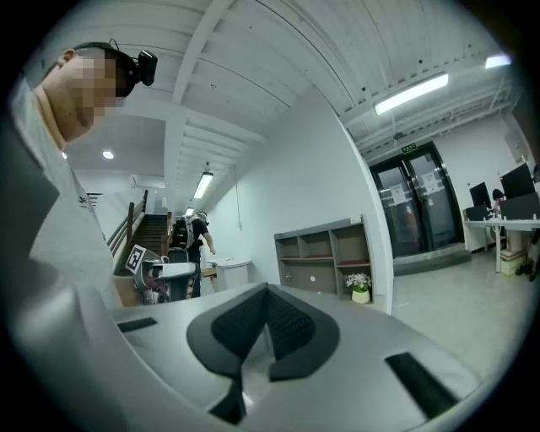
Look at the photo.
Is the pack @ <358, 218> set back farther from the camera than the spot at pixel <231, 280>?
(A) No
(B) Yes
Answer: A
Distance from the spot at pixel <285, 185> to the pack @ <358, 218>?
(A) 88 centimeters
(B) 300 centimeters
(C) 47 centimeters
(D) 162 centimeters
Answer: A
Need to know if the spot at pixel <153, 250> is further from the camera than the spot at pixel <202, 113>.
(A) Yes
(B) No
Answer: A
Of the spot at pixel <229, 148> and the spot at pixel <301, 143>, which is a longer way from the camera?
(A) the spot at pixel <301, 143>
(B) the spot at pixel <229, 148>
Answer: B
Next, the distance between the spot at pixel <301, 143> and the spot at pixel <171, 126>.
(A) 152 centimeters
(B) 90 centimeters
(C) 256 centimeters
Answer: A
I'd like the distance from the camera to the spot at pixel <171, 126>.
(A) 108 centimeters
(B) 218 centimeters
Answer: A
